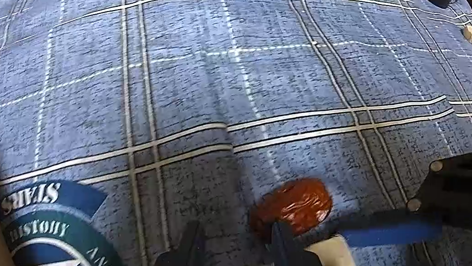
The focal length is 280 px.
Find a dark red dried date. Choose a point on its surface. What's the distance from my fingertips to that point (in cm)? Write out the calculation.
Where the fingertips would meet: at (238, 229), depth ~ 13.1 cm
Dark red dried date: at (301, 202), depth ~ 13.9 cm
Ahead = object depth - fingertip depth = 13.9 - 13.1 = 0.8 cm
Right of the fingertips ~ 3.2 cm
Down from the fingertips ~ -1.2 cm
Straight-line distance = sqrt(ahead**2 + right**2 + down**2) = sqrt(0.8**2 + 3.2**2 + (-1.2)**2) = 3.5 cm
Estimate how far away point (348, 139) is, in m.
0.18
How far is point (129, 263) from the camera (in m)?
0.13
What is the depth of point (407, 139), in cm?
18.6
